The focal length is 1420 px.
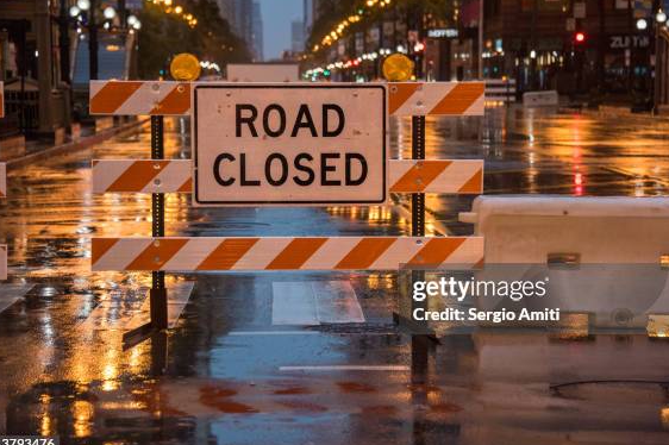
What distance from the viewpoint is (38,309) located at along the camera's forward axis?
10782 mm

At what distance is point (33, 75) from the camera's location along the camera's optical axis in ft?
207

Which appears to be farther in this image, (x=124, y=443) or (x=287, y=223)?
(x=287, y=223)

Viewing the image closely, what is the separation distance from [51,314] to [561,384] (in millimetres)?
4234

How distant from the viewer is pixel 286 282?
1220cm

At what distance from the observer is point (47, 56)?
125 ft

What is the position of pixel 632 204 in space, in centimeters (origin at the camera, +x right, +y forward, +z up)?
(213, 1017, 13)

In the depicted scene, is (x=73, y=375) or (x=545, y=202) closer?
(x=73, y=375)

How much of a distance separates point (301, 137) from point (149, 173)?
1.06 meters

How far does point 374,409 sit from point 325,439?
0.66 meters

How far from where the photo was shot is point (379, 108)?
929cm

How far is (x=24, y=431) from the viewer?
7033 mm

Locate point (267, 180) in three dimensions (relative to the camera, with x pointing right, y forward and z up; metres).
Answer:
(-0.44, 9.24, 0.27)

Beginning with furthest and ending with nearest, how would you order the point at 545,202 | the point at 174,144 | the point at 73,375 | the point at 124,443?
the point at 174,144 > the point at 545,202 > the point at 73,375 > the point at 124,443

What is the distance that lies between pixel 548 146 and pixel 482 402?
88.8ft

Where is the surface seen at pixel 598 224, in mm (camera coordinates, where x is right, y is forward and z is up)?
(1879, 10142, -13)

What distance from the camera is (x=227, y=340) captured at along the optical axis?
9.48 meters

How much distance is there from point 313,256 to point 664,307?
2.58 m

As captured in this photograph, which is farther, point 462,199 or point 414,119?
point 462,199

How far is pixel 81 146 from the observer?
38.0m

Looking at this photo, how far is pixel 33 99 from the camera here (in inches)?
1606

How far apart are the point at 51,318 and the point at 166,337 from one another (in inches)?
48.7

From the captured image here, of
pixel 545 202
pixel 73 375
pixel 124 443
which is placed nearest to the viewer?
pixel 124 443
